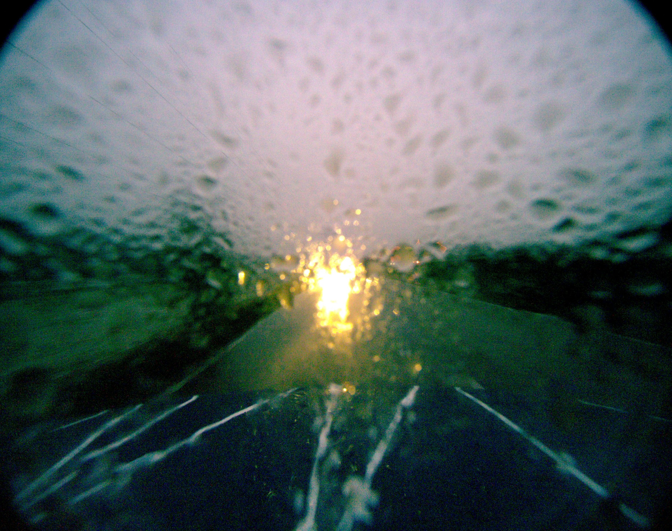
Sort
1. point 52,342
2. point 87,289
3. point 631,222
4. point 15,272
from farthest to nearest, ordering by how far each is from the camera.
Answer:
point 15,272 > point 87,289 > point 52,342 > point 631,222

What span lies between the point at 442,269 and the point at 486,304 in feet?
103

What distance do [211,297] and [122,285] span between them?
227ft

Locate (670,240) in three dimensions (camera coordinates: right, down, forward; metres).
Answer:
(11.28, -0.92, 8.00)

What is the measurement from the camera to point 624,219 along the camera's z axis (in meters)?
9.61

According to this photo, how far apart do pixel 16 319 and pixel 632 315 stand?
4434 centimetres

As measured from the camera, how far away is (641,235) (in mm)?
8344

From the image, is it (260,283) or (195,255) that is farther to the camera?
(260,283)

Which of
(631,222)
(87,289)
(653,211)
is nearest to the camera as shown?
(653,211)

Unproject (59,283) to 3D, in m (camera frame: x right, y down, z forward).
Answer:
(-73.26, 4.11, 62.22)

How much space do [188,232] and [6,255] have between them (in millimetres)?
121867

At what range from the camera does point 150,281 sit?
231 feet

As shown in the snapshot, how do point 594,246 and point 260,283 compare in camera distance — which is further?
point 260,283

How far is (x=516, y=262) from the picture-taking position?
24054mm

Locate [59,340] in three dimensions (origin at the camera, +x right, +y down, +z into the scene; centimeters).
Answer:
(-1950, 504, 1656)

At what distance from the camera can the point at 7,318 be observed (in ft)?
76.4

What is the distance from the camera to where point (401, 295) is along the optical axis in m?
12.8

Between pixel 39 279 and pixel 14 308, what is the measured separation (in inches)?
3045

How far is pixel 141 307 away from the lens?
95.4 ft

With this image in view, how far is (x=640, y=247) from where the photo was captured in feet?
27.0

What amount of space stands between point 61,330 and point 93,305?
1551 cm

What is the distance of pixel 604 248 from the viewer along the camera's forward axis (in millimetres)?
9736
